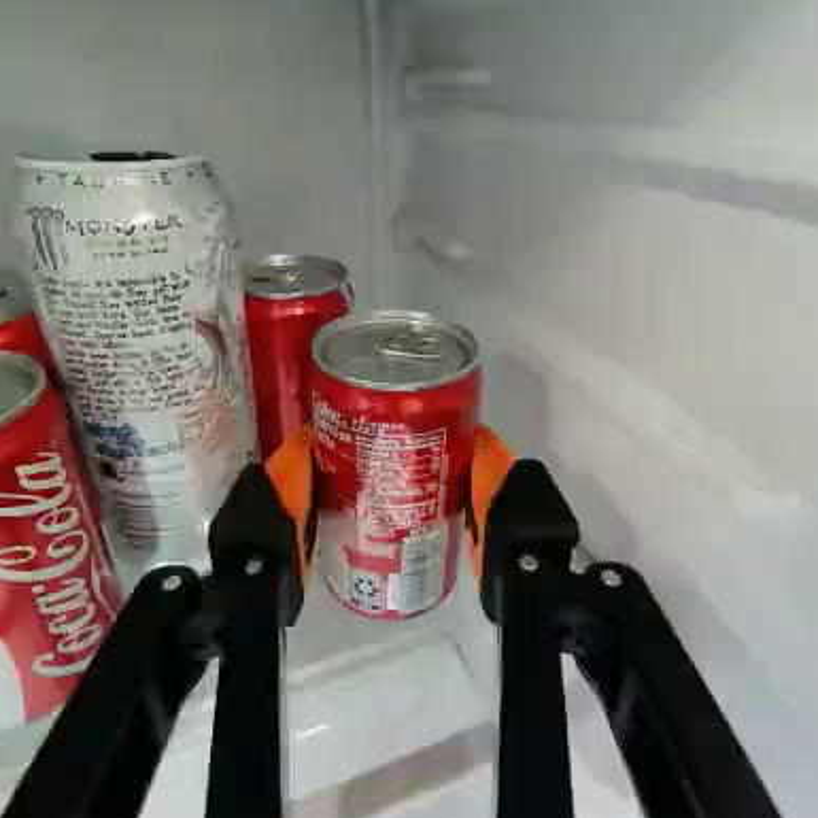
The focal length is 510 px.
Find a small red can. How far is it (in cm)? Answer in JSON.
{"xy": [394, 445], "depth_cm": 14.8}
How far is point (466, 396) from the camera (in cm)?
15.2
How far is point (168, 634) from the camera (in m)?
0.112
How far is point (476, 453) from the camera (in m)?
0.171
